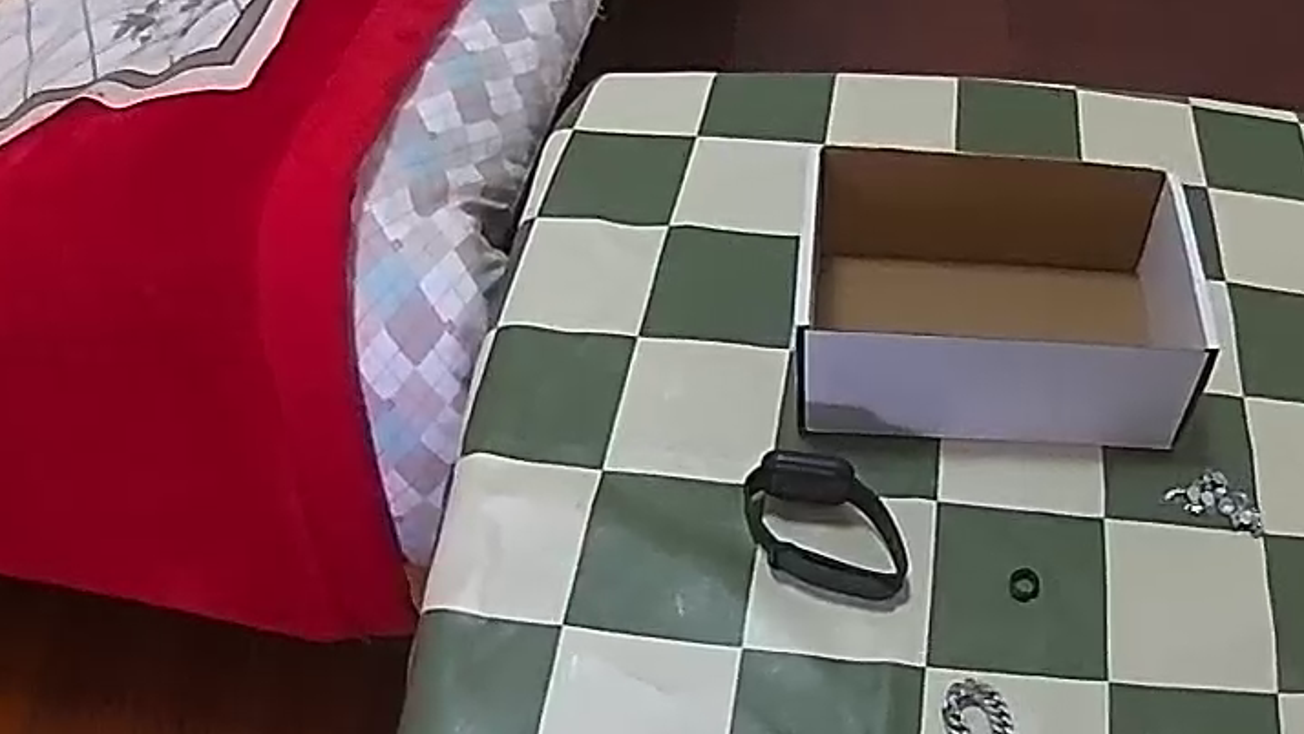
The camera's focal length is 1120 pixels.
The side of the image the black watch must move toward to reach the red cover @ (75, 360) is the left.
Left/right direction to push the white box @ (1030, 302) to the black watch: left.
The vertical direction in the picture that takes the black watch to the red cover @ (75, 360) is up.
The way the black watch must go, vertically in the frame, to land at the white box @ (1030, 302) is up.
